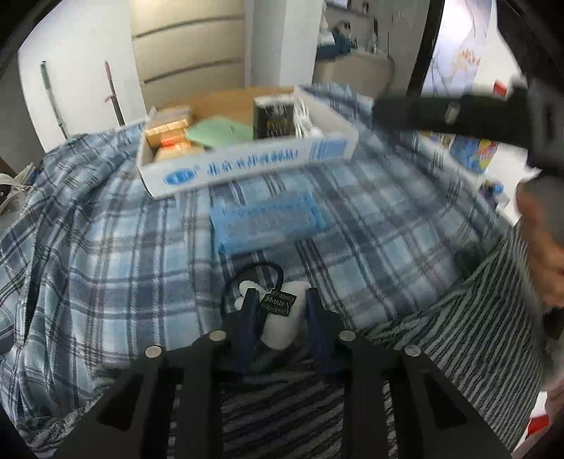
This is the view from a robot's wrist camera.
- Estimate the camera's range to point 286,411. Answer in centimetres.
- From where the picture was taken, point 286,411 is about 8.3 centimeters away.
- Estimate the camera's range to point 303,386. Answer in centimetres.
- From where the picture was taken, point 303,386 is about 9.3 centimeters away.
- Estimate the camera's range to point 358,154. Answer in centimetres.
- From where the picture was taken, point 358,154 is about 26.3 centimeters away.
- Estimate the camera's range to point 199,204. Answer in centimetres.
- From where the picture was taken, point 199,204 is about 18.5 centimeters away.
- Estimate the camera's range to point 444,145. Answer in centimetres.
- From where the picture was taken, point 444,145 is about 34.9 centimeters away.
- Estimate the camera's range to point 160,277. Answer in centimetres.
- From where the picture was taken, point 160,277 is about 14.8 centimeters away.
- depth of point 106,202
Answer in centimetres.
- The depth of point 106,202 is 18.4 centimeters.
